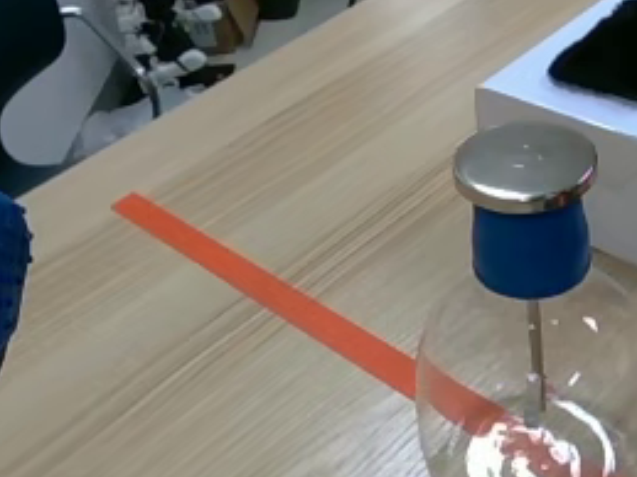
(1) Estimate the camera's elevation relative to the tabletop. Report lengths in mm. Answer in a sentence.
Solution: The lens's height over the tabletop is 341 mm.
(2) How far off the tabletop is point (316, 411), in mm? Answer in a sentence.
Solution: Measured up from the tabletop, point (316, 411) is at 0 mm.
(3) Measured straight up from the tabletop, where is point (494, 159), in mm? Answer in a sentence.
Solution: Measured up from the tabletop, point (494, 159) is at 158 mm.
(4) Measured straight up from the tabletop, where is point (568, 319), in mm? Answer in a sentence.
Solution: Relative to the tabletop, the height of point (568, 319) is 102 mm.
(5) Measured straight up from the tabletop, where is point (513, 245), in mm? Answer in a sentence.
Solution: Point (513, 245) is 134 mm above the tabletop.
